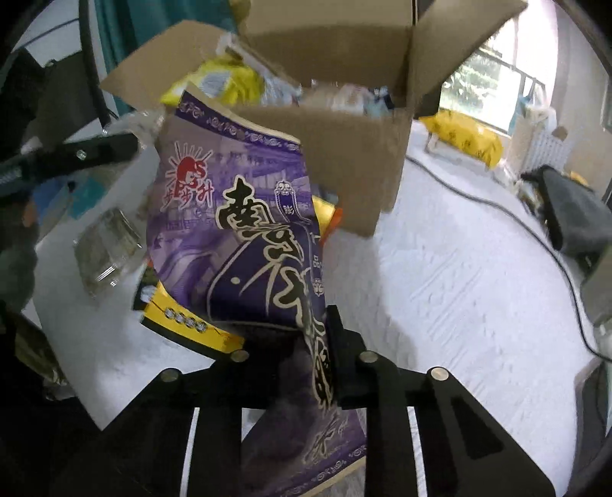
What's the camera's distance to the spot at pixel column 383, row 122? A rough figure will do. Reply in plain English. -> Maybe 12 cm.
Measure how far the spot at pixel column 295, row 277 and the spot at pixel column 373, row 364 are from each other. A rough figure will do. Reply in plain English. -> About 4 cm, straight-line.
distance from camera to the spot at pixel column 349, row 98? A rough figure will do. Reply in plain English. -> Its depth is about 23 cm.
How far away from the viewer does the spot at pixel column 295, row 277 sit? A rough figure will do. Reply in plain English. -> Depth: 8 cm.
How far from the camera would you say the spot at pixel column 165, row 353 is? A rough figure will do. Reply in plain English. -> About 14 cm.
Tell me if the spot at pixel column 302, row 380 is nearer to the camera than 10 cm. -> yep
What's the camera depth reading for the spot at pixel column 373, row 364? A rough figure will do. Reply in plain English. -> About 7 cm.
